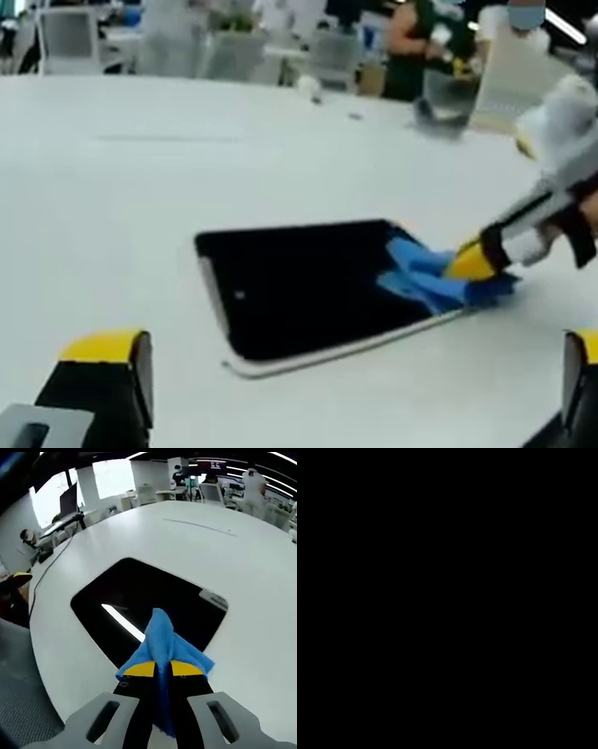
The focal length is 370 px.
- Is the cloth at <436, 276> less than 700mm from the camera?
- Yes.
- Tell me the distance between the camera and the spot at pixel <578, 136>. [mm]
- Approx. 206mm.
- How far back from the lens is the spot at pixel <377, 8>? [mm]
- Approx. 4618mm.
